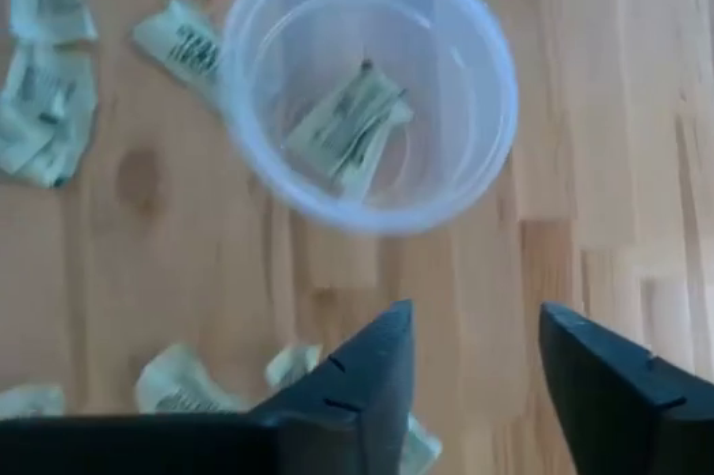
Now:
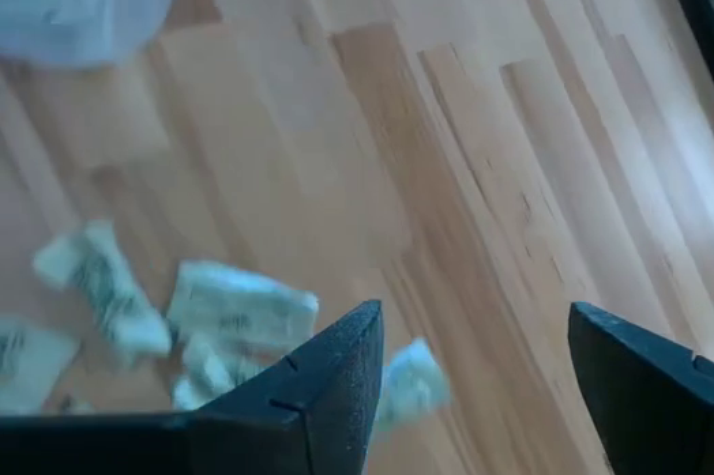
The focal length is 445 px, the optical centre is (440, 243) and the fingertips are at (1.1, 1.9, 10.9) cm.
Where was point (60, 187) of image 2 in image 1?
[293, 302]
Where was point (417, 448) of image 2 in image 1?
out of view
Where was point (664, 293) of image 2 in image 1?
out of view
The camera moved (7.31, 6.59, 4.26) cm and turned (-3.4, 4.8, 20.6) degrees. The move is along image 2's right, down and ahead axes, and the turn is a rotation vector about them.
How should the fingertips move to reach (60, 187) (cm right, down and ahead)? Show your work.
Match in image 1: (293, 302)
Lens distortion: small
Without the rotation = (293, 302) rotated by (3.4, -4.8, -20.6) degrees = (279, 333)
Shift in x = 279 - 60 = 219 px
Pixels from centre = 279 - 440 = -161 px
Depth = (focal length · move right - pixels from centre · move ahead) / shift = (445 · 7.31 - (-161) · 4.26) / 219 = (3252.95 - (-685.86)) / 219 = 3938.81 / 219 = 18.0 cm
Right of the camera ≈ -15.6 cm
Down from the camera ≈ -2.3 cm
From the fingertips = (right, down, depth) - fingertips = (-15.6, -2.3, 18.0) - (1.1, 1.9, 10.9) = (-16.7, -4.2, 7.1) cm
Between the fingers? no
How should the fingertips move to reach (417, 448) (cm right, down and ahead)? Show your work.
Match in image 1: out of view, so can't triangulate
Depth ≈ 22.0 cm
Right of the camera = (x - centre x) · depth / focal length = (417 - 440) · 22.0 / 445 = -1.1 cm
Down from the camera = (y - centre y) · depth / focal length = (448 - 243) · 22.0 / 445 = 10.1 cm
From the fingertips = (right, down, depth) - fingertips = (-1.1, 10.1, 22.0) - (1.1, 1.9, 10.9) = (-2.2, 8.2, 11.1) cm
Between the fingers? no
